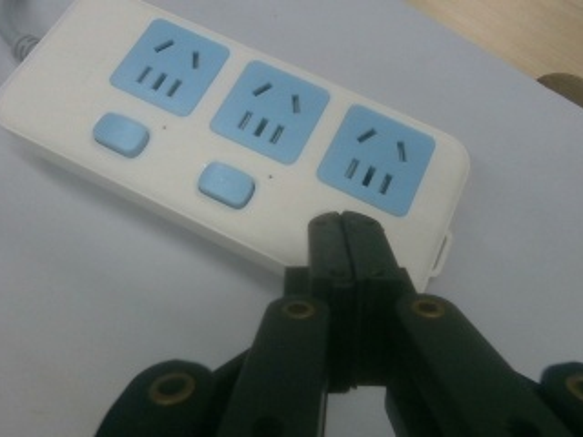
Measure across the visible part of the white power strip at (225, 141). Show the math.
Real span ~ 16.7 cm
Edge pixels: (30, 55), (448, 240)
Apparent span = sqrt((448 - 30)**2 + (240 - 55)**2) = 457 px
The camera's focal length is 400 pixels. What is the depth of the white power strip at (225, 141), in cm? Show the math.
Depth = focal length * real span / apparent span = 400 * 16.7 / 457 = 14.6 cm
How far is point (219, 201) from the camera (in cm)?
13.4
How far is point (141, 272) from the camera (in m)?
0.155
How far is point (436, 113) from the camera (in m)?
0.184
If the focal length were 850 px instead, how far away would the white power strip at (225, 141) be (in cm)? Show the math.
Depth = focal length * real span / apparent span = 850 * 16.7 / 457 = 31.1 cm
